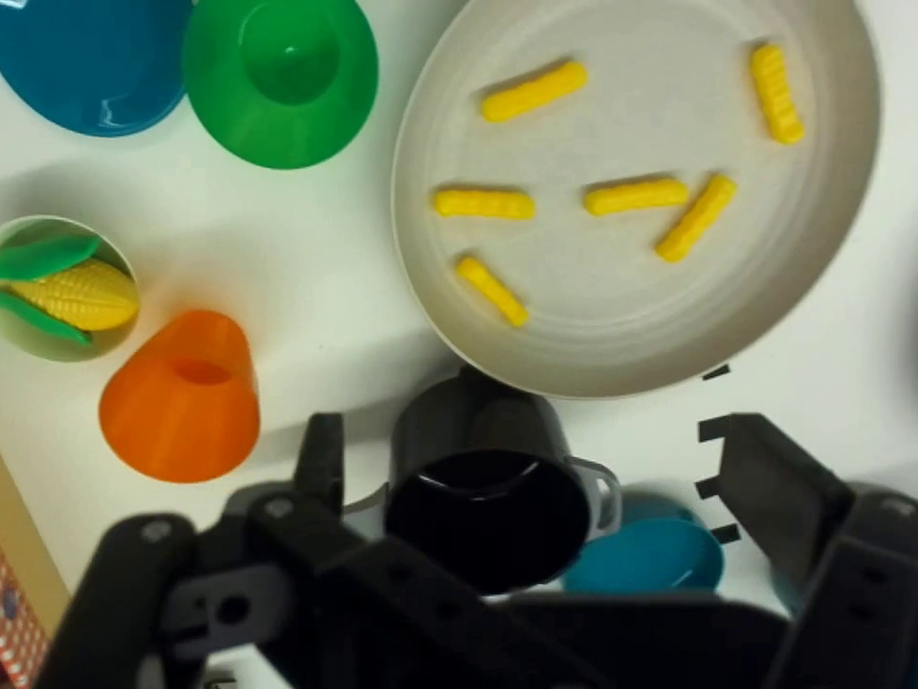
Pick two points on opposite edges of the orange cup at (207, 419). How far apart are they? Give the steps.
Real size: about 7.6 cm
Edge pixels: (138, 350), (246, 458)
Size in pixels = sqrt((246 - 138)^2 + (458 - 350)^2) = 153 px
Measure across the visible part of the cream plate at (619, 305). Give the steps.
Real size: about 24.8 cm
Edge pixels: (392, 199), (863, 199)
Size in pixels = 863 - 392 = 471 px
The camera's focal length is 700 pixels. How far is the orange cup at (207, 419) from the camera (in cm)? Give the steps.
Depth = focal length * real size / size in pixels = 700 * 7.6 / 153 = 34.8 cm
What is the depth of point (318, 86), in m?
0.282
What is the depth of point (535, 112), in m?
0.360
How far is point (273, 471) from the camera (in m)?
0.451
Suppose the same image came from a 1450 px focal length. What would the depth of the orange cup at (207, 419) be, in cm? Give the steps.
Depth = focal length * real size / size in pixels = 1450 * 7.6 / 153 = 72.0 cm
